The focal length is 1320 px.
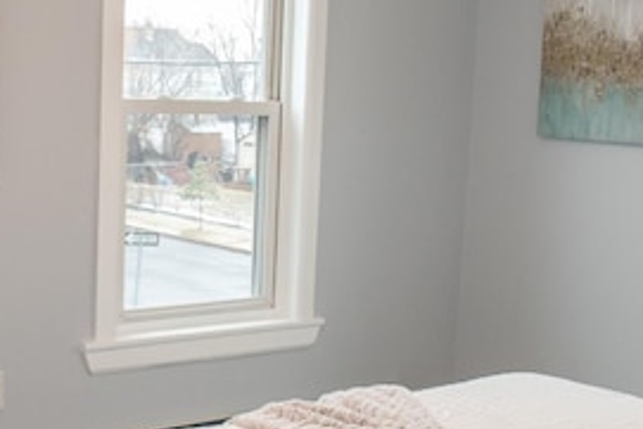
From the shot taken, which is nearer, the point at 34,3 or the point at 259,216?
the point at 34,3

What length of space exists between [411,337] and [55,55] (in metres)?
1.94

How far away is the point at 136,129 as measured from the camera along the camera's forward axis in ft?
14.3

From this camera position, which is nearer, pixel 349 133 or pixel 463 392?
pixel 463 392

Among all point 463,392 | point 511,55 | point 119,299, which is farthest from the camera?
point 511,55

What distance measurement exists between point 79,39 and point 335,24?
108cm

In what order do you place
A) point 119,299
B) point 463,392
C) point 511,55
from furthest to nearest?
1. point 511,55
2. point 119,299
3. point 463,392

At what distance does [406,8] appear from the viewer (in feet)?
16.5

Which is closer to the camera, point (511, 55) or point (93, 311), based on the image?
point (93, 311)

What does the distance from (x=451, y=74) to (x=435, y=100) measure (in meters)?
0.14

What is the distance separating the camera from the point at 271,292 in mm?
4801

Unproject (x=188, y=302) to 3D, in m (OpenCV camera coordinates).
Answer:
(-0.46, 0.31, 4.56)

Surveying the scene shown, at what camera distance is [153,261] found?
445 cm

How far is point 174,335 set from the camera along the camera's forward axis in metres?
4.40

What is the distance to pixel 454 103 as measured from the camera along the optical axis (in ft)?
17.3

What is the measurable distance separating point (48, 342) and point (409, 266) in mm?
1640

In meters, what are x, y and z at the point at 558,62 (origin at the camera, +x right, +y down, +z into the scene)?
(0.87, -0.56, 5.02)

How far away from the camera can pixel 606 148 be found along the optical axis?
4931 millimetres

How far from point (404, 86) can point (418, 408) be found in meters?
2.09

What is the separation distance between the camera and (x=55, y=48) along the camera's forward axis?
4019 mm

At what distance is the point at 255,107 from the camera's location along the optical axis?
15.3ft

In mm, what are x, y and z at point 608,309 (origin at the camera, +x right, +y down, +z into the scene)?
(1045, 351, 4931)

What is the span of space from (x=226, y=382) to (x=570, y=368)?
4.41 ft
